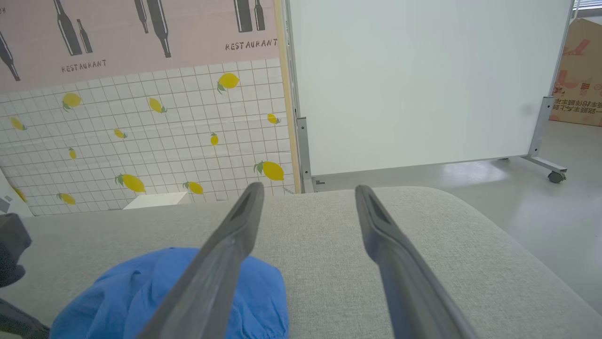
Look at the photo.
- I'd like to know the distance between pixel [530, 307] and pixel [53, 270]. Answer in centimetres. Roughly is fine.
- 56 centimeters
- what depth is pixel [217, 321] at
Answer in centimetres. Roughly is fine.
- 6 centimeters
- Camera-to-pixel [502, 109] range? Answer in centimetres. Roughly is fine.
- 102 centimeters
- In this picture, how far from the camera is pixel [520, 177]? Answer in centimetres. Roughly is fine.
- 106 centimeters
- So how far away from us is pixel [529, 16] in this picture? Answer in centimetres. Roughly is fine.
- 88 centimeters
